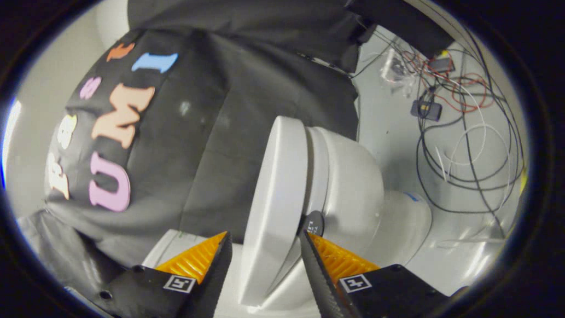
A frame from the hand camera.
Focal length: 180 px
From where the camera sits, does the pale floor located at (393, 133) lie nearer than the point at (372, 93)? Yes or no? yes
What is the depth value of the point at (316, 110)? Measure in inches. 32.7 in
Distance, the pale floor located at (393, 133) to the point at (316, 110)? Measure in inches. 15.4 in
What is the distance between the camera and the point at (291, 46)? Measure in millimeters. 930 mm
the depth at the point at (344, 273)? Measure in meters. 0.078 m
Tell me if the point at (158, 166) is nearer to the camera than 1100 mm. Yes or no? yes
